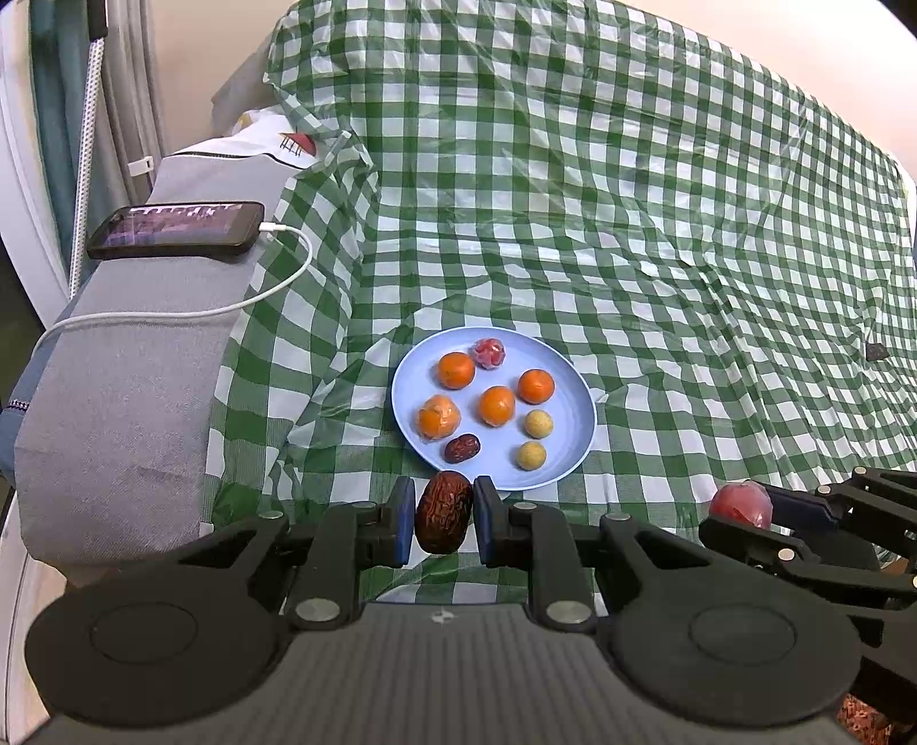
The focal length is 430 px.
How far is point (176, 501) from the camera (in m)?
0.188
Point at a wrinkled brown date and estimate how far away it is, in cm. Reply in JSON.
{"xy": [444, 510], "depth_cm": 13.1}
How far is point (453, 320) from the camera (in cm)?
50.6
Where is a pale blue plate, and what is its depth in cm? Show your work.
Pixel: (571, 407)
Opposite edges: (395, 374), (592, 438)
Apparent span = sqrt((592 - 395)^2 + (438 - 374)^2) = 207 px
Physical span: about 20.1 cm
Distance from the camera = focal length * physical span / apparent span = 430 * 20.1 / 207 = 41.8 cm
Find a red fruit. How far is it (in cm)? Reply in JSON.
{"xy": [746, 502], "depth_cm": 15.1}
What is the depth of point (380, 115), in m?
0.570
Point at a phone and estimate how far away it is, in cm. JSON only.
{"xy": [205, 228], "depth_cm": 30.1}
